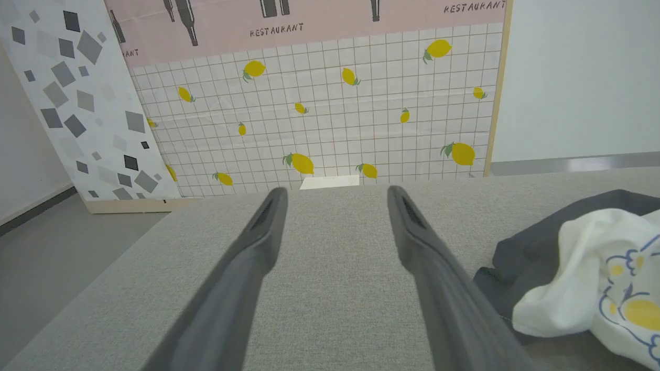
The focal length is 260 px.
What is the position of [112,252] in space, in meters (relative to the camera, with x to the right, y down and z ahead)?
(-0.895, 0.275, 1.033)

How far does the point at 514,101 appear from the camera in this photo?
1.034m

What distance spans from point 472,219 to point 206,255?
366 mm

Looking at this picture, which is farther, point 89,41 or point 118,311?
point 89,41

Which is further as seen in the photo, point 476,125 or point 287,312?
point 476,125

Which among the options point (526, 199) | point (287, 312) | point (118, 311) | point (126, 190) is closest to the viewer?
point (287, 312)

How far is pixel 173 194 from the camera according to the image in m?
1.189

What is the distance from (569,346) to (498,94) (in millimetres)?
871

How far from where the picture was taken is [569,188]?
1.287 feet

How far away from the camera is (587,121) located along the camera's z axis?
1.041m

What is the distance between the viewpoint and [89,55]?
0.910 metres

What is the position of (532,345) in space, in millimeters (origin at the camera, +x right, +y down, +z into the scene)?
(160, 127, 199)

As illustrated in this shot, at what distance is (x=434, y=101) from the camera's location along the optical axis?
0.879 meters

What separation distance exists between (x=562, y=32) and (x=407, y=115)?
26.57 inches

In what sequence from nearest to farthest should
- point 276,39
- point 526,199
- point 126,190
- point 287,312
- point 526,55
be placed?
point 287,312
point 526,199
point 276,39
point 526,55
point 126,190

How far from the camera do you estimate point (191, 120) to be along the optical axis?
1.001 metres

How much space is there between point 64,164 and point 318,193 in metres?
1.434

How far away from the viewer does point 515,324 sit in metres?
0.187

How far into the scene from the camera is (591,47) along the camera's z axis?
0.911 meters

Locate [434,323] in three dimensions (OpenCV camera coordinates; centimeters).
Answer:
(2.7, 3.6, 6.7)

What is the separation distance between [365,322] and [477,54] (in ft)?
2.934

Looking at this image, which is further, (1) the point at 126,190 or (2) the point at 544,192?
(1) the point at 126,190

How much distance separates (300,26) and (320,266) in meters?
0.796
